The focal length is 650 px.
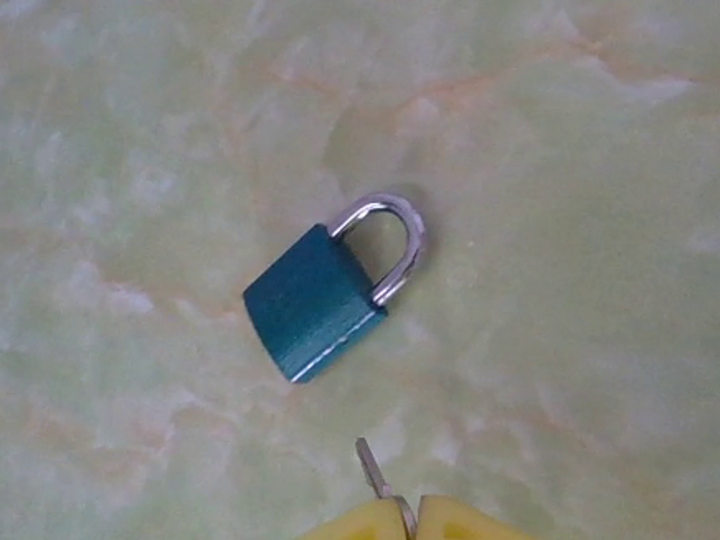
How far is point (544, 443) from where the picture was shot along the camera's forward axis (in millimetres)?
114

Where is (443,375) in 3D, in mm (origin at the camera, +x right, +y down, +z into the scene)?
(17, 21, 126)

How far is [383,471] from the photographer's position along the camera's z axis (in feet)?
0.425

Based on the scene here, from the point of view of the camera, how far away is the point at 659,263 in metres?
0.109

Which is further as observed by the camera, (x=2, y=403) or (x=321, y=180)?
(x=2, y=403)

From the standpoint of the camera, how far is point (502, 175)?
4.97 inches

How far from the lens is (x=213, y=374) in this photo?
15.6 cm

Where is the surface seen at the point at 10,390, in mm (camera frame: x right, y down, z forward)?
(-104, 36, 196)

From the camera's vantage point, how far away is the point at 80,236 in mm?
190

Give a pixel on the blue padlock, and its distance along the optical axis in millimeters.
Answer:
(332, 294), 130 millimeters

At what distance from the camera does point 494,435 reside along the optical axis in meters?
0.119

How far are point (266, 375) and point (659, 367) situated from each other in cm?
8.4

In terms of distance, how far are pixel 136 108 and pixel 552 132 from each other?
0.120 meters

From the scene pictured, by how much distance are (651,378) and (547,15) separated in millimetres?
73

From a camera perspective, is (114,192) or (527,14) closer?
(527,14)

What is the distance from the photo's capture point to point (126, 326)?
0.174 metres

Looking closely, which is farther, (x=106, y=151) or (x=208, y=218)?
(x=106, y=151)

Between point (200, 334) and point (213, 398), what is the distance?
0.016 metres

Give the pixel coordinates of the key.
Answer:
(372,468)
